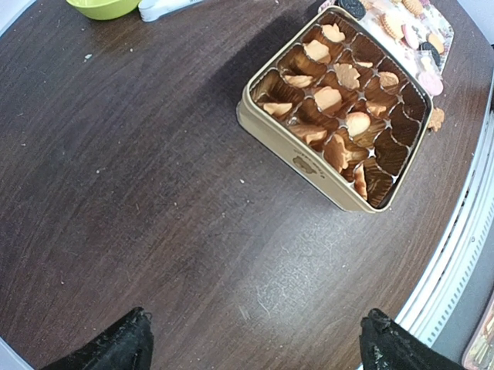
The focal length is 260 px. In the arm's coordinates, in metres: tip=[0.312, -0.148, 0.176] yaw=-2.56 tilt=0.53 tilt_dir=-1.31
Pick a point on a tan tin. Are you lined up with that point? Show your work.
Tan tin: pixel (384, 149)
Where the gripper would land: (225, 257)
Gap right in the picture ≈ 0.170 m
Gap up in the picture ≈ 0.115 m
Picture right, in the arm's axes = (cos(yaw), sin(yaw)) = (cos(-2.56), sin(-2.56)) = (-0.836, -0.549)
Picture up, in the arm's axes = (-sin(yaw), cos(yaw)) = (0.549, -0.836)
Move = gap right × picture right + gap up × picture up = 0.170 × (-0.836, -0.549) + 0.115 × (0.549, -0.836) = (-0.079, -0.189) m
New position = tip + move = (0.312, -0.148) + (-0.079, -0.189) = (0.233, -0.337) m
Distance to move = √((-0.079)² + (-0.189)²) = 0.205 m
Lined up (within 0.02 m)? 0.205 ≥ 0.02, so no
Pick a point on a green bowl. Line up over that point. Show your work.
Green bowl: pixel (95, 9)
Where the gripper would land: (225, 257)
Gap right in the picture ≈ -0.157 m
Gap up in the picture ≈ 0.256 m
Picture right, in the arm's axes = (cos(yaw), sin(yaw)) = (cos(-2.56), sin(-2.56)) = (-0.836, -0.549)
Picture up, in the arm's axes = (-sin(yaw), cos(yaw)) = (0.549, -0.836)
Move = gap right × picture right + gap up × picture up = -0.157 × (-0.836, -0.549) + 0.256 × (0.549, -0.836) = (0.272, -0.128) m
New position = tip + move = (0.312, -0.148) + (0.272, -0.128) = (0.584, -0.276) m
Distance to move = √(0.272² + (-0.128)²) = 0.301 m
Lined up already (within 0.02 m)? 0.301 ≥ 0.02, so no
